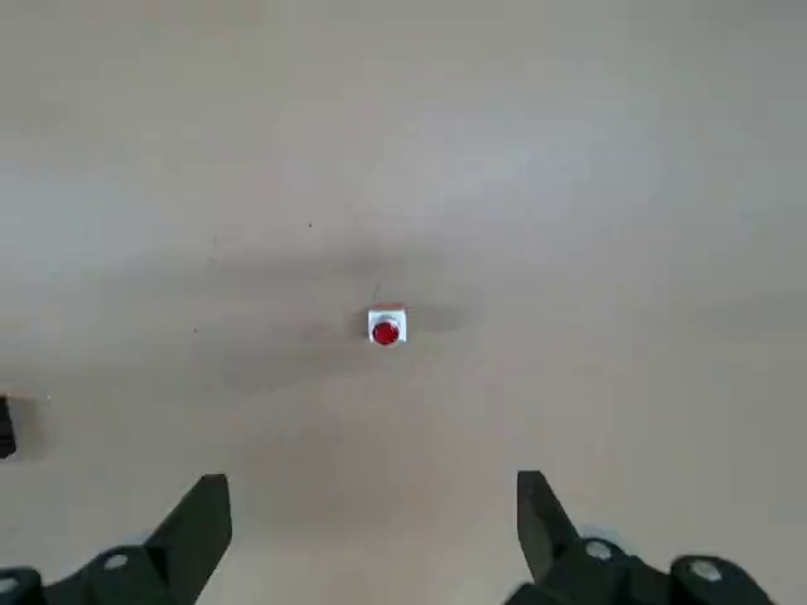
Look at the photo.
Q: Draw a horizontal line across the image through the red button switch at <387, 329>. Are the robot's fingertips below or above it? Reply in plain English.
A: The robot's fingertips appear below the red button switch at <387, 329> in the image.
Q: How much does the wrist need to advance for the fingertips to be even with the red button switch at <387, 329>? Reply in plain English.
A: 13.5 inches from the fingertips.
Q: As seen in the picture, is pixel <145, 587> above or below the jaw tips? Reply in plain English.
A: Pixel <145, 587> appears below the jaw tips in the picture.
